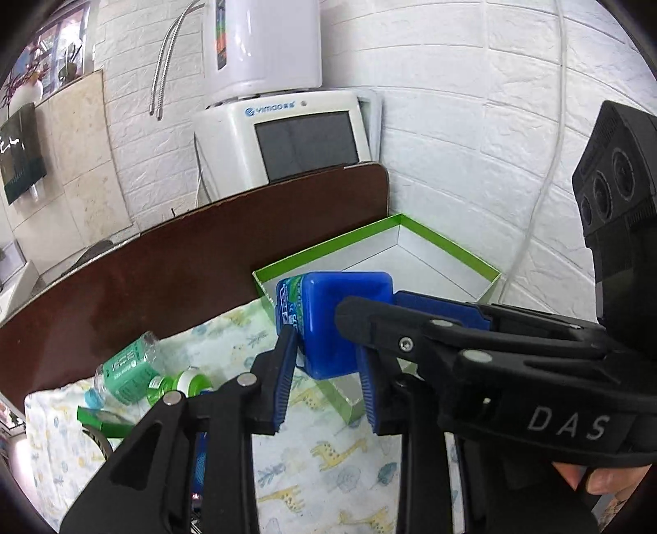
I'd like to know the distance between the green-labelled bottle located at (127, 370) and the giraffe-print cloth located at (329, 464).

About 24.1 cm.

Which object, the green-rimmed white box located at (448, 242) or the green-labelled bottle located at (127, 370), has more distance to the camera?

Farther: the green-rimmed white box

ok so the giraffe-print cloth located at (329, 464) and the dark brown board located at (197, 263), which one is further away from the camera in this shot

It would be the dark brown board.

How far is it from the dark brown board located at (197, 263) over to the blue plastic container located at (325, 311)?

21.5 cm

